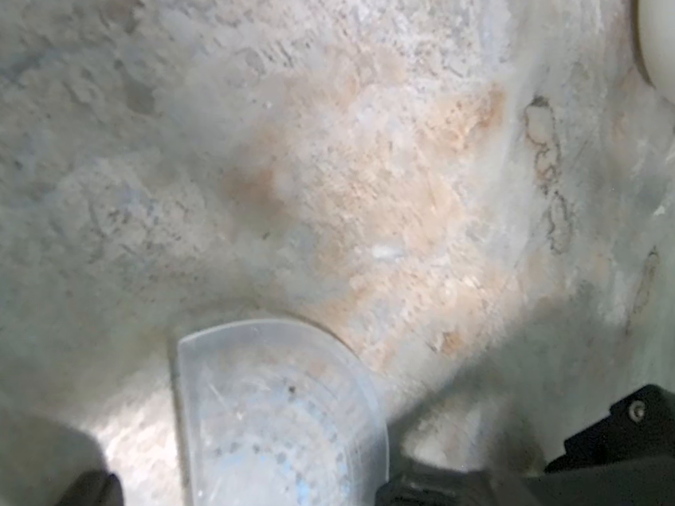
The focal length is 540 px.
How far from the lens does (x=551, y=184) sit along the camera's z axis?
179mm

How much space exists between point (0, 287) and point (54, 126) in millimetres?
24

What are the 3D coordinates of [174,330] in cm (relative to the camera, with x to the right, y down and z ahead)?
(-3.1, 1.3, 10.0)

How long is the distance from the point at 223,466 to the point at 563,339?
0.14 meters

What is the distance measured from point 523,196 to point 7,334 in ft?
0.47

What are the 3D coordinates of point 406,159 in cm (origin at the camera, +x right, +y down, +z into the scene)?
(1.6, -2.2, 13.1)

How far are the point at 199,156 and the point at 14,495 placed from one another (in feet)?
0.20

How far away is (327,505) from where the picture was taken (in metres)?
0.14

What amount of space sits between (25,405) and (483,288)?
124mm

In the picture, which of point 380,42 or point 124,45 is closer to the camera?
point 124,45

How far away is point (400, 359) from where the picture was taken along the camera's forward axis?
147mm

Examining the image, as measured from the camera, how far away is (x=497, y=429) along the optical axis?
189 millimetres

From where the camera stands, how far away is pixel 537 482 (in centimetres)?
15.9

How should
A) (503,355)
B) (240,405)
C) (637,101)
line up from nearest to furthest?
(240,405) → (503,355) → (637,101)

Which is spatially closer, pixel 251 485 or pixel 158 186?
pixel 158 186

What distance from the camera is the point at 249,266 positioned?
10.8cm

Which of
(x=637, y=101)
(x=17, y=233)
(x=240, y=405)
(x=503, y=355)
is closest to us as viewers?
(x=17, y=233)

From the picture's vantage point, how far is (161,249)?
9.5 centimetres

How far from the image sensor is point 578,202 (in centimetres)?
19.2

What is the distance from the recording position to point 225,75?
94 mm

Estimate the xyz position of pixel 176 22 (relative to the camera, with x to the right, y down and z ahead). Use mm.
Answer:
(-28, -37, 86)

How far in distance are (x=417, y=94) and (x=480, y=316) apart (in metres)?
0.07

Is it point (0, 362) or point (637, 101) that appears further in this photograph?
point (637, 101)
